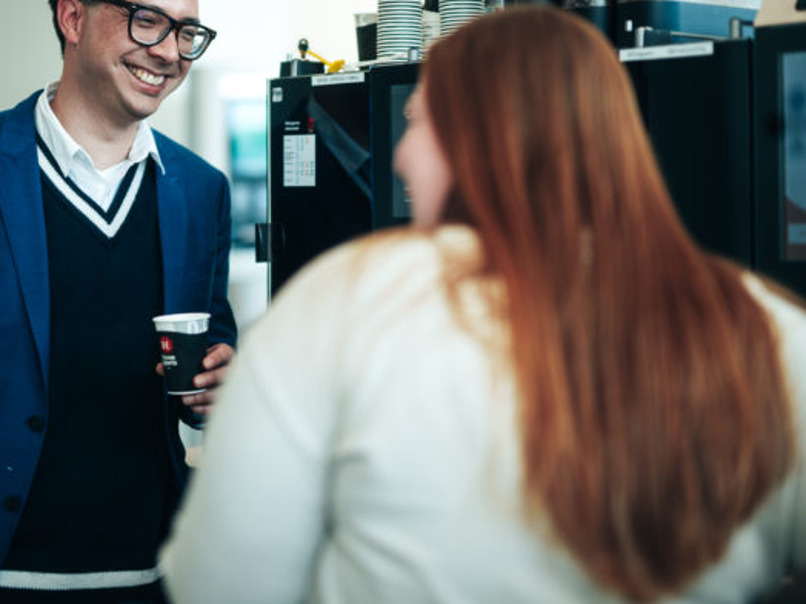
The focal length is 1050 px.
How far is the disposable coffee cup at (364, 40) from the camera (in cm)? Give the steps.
Opposite edges: (365, 12), (368, 61)
Physical size ≈ 10.7 cm
Apparent size = √((368 - 365)² + (61 - 12)²) = 49 px
Distance from the camera = focal length · physical size / apparent size = 1050 · 10.7 / 49 = 229.3 cm
